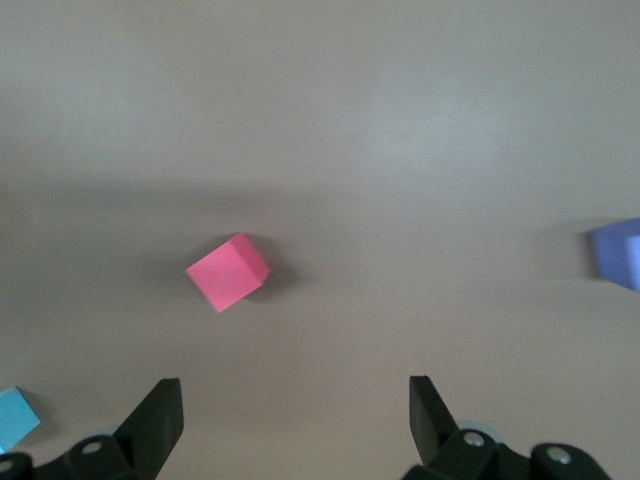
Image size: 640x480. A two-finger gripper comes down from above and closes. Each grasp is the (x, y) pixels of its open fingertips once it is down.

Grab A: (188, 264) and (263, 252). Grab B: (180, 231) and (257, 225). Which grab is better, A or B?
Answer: A

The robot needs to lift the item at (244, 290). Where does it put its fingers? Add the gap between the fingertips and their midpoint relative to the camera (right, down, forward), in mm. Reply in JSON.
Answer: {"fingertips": [[208, 245], [254, 293]], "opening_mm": 76, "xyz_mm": [-104, 32, 443]}

